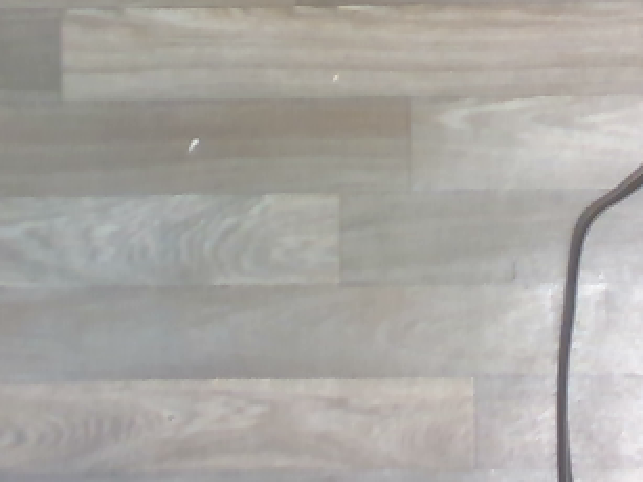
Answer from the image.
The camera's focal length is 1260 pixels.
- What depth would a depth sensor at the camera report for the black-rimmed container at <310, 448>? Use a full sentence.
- I don't see the black-rimmed container anywhere in the frame.
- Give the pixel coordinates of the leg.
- I can't see the leg here.
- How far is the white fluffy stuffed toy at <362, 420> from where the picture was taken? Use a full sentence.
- I can't spot any white fluffy stuffed toy.
